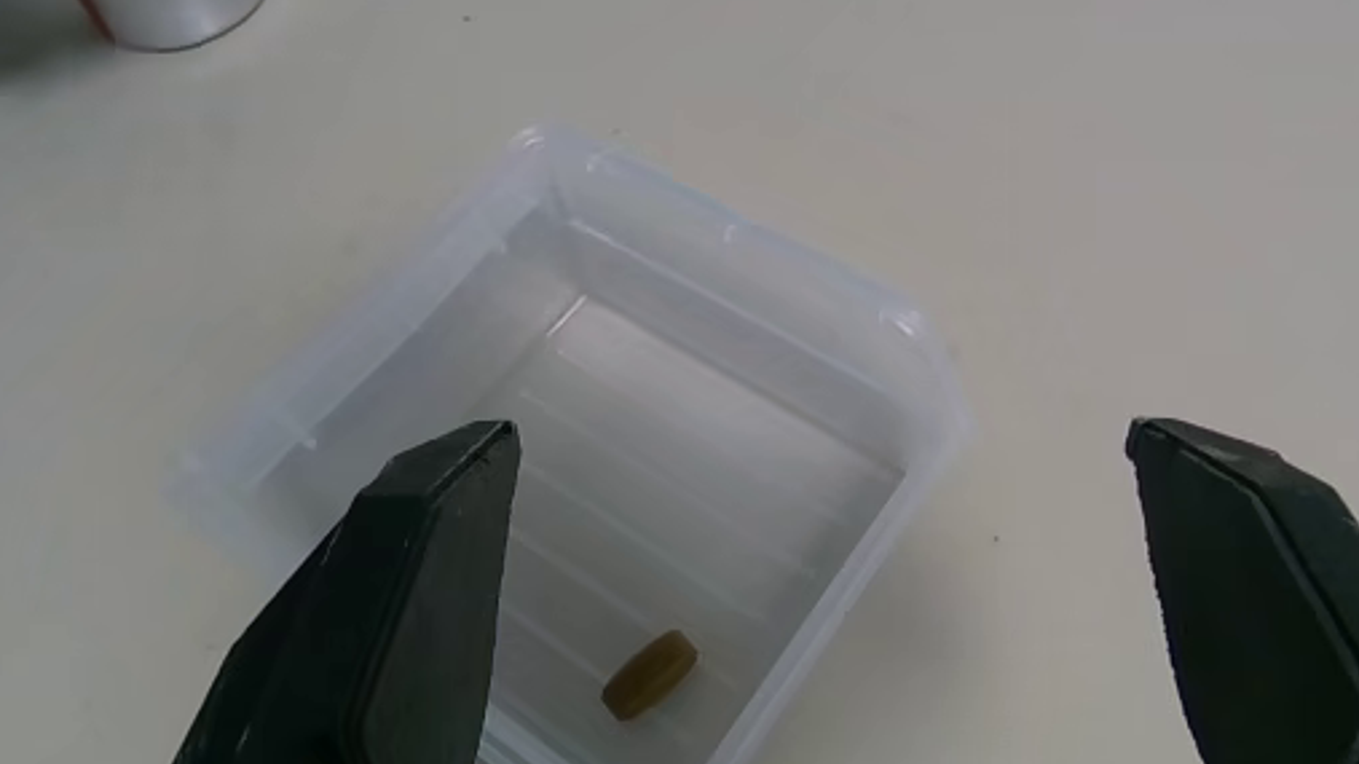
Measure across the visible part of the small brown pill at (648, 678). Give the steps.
True size ≈ 2.0 cm
Edges: (613, 715), (688, 639)
Apparent size = √((688 - 613)² + (715 - 639)²) = 107 px
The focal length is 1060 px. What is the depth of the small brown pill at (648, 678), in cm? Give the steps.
Distance = focal length × true size / apparent size = 1060 × 2.0 / 107 = 19.8 cm
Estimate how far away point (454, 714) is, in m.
0.10
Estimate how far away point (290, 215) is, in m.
0.29
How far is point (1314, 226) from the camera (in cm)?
25.7
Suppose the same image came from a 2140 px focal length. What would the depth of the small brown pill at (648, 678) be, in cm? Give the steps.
Distance = focal length × true size / apparent size = 2140 × 2.0 / 107 = 40.0 cm
